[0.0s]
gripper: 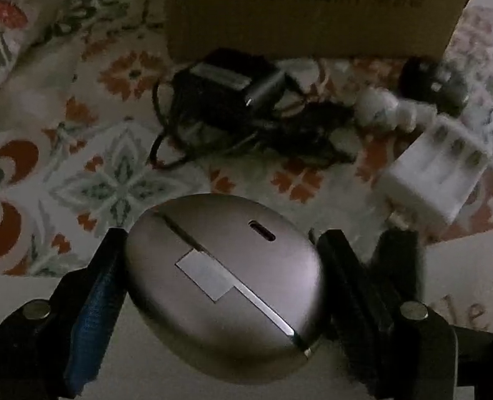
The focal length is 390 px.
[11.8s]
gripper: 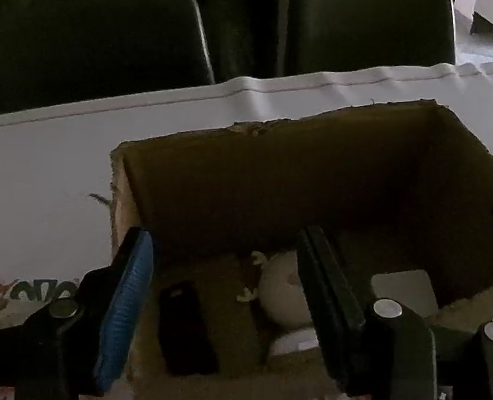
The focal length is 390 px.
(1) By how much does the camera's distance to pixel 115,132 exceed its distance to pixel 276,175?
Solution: 200 millimetres.
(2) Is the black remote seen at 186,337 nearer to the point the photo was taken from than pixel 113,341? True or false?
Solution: False.
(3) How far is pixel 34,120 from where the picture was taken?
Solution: 488 millimetres.
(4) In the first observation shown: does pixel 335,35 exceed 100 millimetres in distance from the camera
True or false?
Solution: True.
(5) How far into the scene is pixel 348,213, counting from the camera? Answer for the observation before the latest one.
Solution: 196 millimetres.
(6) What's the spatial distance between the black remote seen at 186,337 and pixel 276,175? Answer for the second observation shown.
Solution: 139 millimetres.
